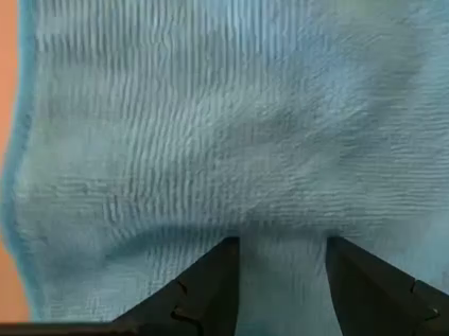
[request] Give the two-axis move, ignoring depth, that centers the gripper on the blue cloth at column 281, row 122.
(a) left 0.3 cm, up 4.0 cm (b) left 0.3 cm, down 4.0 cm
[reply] a
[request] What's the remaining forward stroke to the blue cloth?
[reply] 0.8 cm.
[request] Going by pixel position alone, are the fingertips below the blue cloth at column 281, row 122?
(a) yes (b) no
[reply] a
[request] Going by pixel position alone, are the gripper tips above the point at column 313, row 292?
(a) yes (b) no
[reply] a
